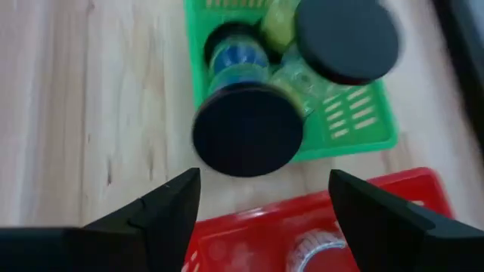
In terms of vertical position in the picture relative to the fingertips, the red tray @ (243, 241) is further down.
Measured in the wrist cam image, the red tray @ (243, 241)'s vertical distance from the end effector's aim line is 67 millimeters down.
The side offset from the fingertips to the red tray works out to 10 millimeters left.
